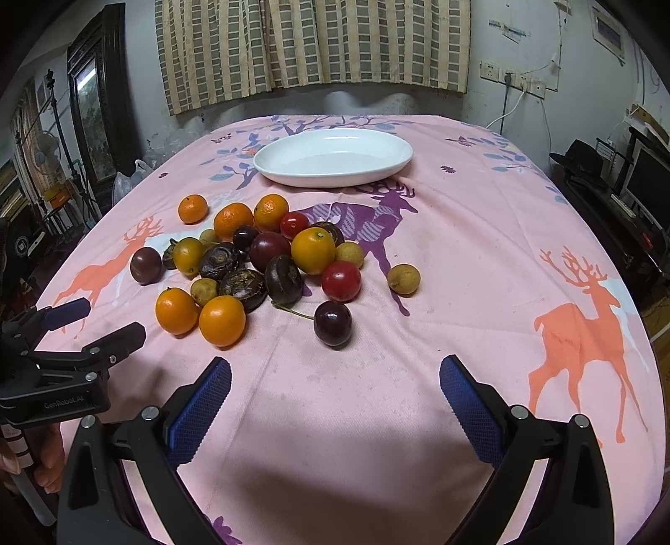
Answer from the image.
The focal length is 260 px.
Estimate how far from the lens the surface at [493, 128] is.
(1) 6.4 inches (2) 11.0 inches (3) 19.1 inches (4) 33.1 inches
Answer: (4)
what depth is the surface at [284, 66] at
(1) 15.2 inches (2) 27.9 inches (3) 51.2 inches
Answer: (2)
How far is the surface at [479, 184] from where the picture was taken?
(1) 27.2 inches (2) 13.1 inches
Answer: (2)
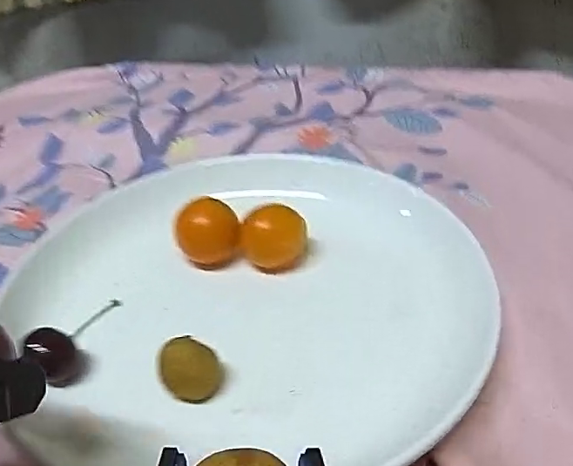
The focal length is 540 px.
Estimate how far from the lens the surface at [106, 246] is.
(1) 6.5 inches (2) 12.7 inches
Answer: (2)
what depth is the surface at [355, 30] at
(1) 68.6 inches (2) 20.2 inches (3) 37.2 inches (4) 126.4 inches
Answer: (3)
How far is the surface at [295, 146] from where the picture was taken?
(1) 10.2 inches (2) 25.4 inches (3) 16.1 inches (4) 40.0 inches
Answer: (3)
